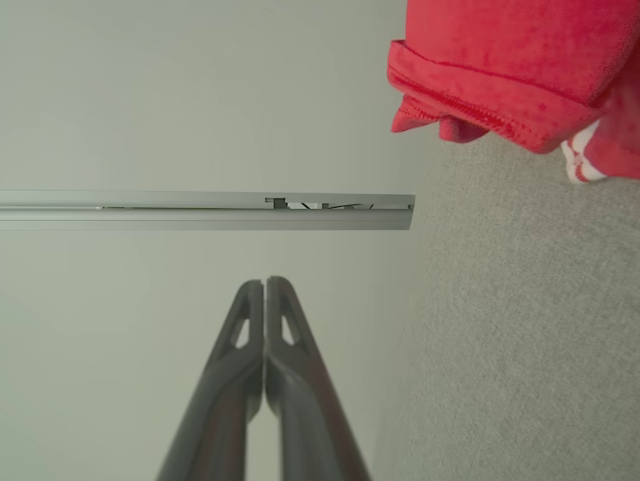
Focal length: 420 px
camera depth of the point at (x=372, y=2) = 63.9 centimetres
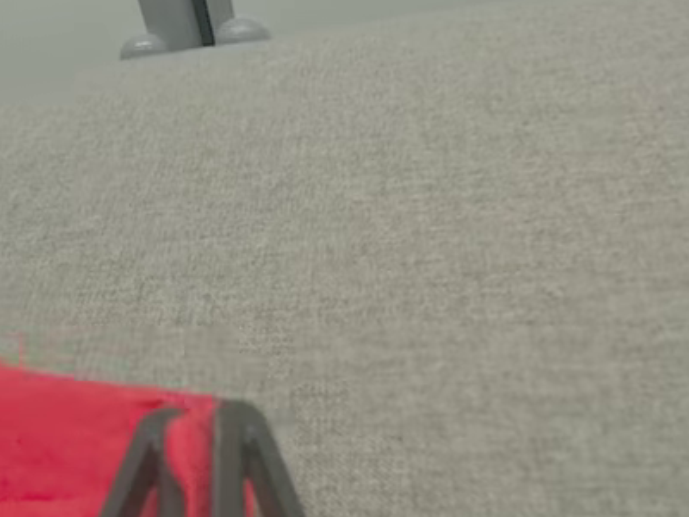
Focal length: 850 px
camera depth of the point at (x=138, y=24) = 64.1 centimetres
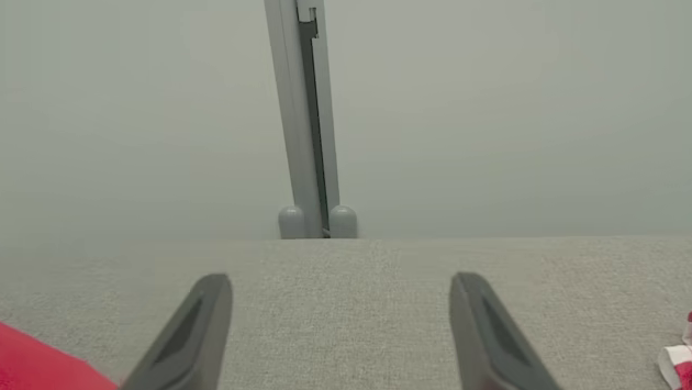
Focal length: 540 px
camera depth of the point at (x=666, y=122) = 68.1 centimetres
